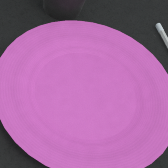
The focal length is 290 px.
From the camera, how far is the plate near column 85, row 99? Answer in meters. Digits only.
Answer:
0.325
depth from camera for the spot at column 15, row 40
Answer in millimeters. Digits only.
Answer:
337
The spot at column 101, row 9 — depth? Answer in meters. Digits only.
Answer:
0.427
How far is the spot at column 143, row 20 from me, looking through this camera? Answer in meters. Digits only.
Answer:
0.433
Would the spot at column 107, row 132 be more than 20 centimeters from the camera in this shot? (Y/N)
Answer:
Y
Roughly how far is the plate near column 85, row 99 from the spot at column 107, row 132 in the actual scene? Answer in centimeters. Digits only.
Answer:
4.5
